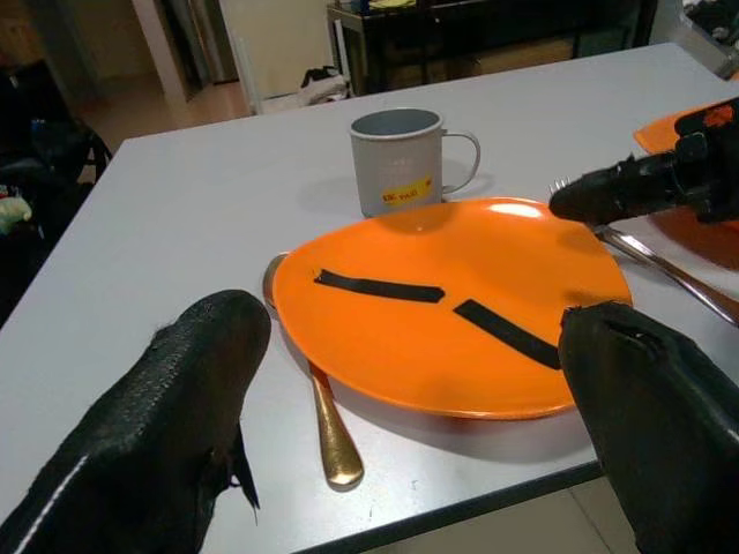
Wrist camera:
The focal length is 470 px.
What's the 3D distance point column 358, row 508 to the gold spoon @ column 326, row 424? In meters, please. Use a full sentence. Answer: distance from point column 358, row 508 to the gold spoon @ column 326, row 424 is roughly 0.047 m
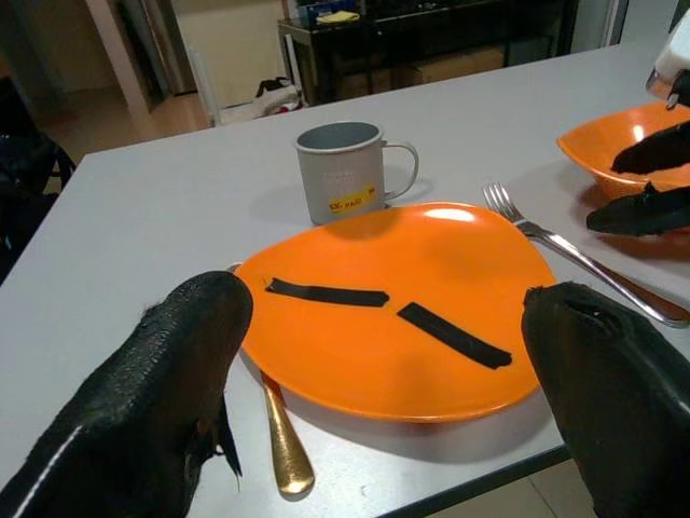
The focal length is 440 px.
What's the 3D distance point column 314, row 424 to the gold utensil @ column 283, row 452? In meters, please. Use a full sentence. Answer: distance from point column 314, row 424 to the gold utensil @ column 283, row 452 is roughly 0.023 m
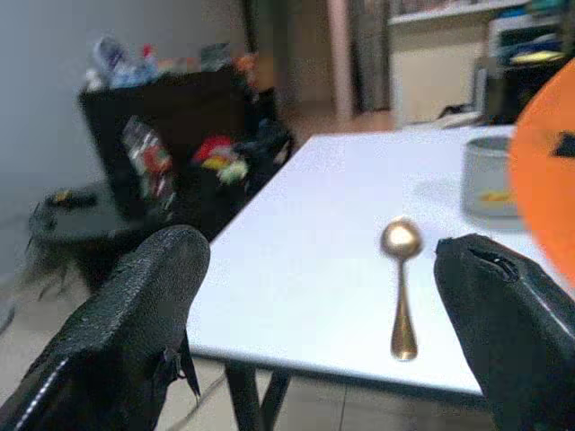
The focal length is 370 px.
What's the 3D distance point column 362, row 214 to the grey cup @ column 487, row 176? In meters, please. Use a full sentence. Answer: distance from point column 362, row 214 to the grey cup @ column 487, row 176 is roughly 0.149 m
